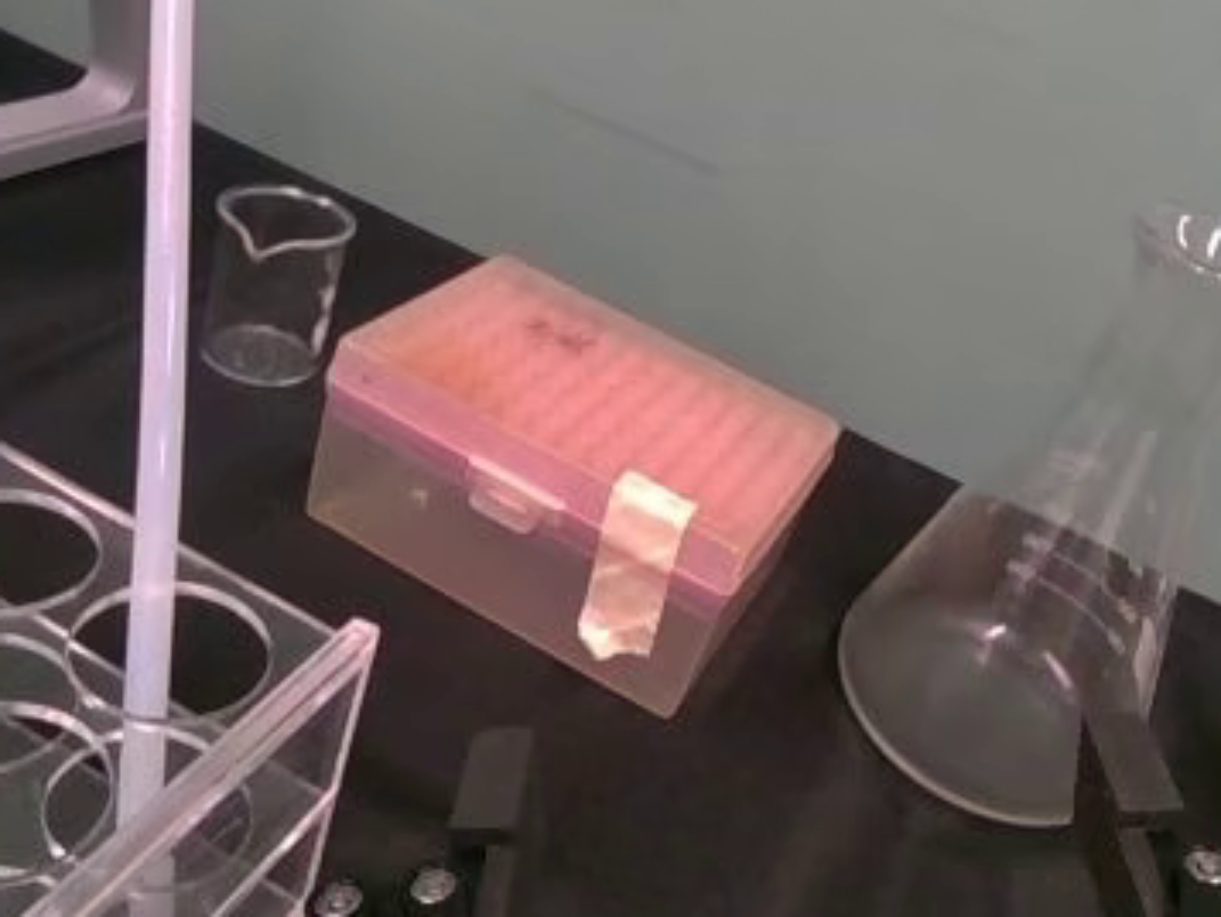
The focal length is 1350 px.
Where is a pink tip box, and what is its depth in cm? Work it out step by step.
Location: (555, 463)
Endpoints: (340, 343), (762, 577)
Apparent size = sqrt((762 - 340)^2 + (577 - 343)^2) = 483 px
True size: about 11.9 cm
Distance from the camera = focal length * true size / apparent size = 1350 * 11.9 / 483 = 33.3 cm
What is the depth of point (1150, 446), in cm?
31.4
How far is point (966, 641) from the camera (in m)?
0.332
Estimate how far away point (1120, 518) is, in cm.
31.7
